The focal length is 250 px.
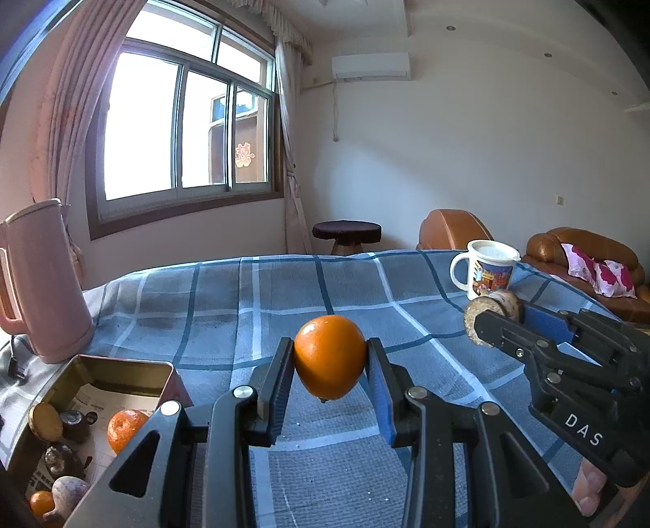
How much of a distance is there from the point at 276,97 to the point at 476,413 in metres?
2.64

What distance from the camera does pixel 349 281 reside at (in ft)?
1.33

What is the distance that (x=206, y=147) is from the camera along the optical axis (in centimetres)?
142.7

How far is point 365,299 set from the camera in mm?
390

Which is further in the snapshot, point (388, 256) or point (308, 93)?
point (308, 93)

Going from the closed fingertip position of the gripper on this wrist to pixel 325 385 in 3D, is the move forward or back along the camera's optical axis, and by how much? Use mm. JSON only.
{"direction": "back", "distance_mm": 28}

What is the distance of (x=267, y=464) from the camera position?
0.14 meters

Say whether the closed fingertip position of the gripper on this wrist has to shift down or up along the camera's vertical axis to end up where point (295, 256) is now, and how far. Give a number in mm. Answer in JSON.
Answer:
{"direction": "up", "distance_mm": 74}

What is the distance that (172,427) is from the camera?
2.18 inches

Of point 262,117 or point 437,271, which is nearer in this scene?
point 437,271

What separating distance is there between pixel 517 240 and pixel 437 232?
1.50m

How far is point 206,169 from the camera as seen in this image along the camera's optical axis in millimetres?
1489

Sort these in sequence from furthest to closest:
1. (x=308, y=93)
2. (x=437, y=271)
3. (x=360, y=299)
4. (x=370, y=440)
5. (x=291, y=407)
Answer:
(x=308, y=93), (x=437, y=271), (x=360, y=299), (x=291, y=407), (x=370, y=440)

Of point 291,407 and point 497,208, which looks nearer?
point 291,407

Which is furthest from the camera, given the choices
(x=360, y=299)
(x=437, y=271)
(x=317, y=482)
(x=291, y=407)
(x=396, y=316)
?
(x=437, y=271)

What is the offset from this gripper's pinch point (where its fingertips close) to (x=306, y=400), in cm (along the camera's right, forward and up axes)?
(-1.8, 7.5, -7.3)

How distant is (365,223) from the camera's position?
231.0 centimetres

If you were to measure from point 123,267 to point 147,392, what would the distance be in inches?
41.82

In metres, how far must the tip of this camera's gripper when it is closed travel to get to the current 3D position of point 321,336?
0.03

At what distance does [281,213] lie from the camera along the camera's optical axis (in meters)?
2.39

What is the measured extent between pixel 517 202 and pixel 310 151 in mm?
2278

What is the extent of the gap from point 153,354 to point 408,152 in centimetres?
254.4

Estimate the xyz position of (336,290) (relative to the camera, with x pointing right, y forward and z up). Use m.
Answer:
(0.014, 0.394, -0.017)

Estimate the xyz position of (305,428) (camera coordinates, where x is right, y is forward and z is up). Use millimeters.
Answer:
(-18, 178, -121)

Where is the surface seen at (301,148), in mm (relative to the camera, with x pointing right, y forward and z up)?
(-278, 2424, 1414)

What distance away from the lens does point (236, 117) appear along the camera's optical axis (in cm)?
163.2

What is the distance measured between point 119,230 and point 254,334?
3.514 feet
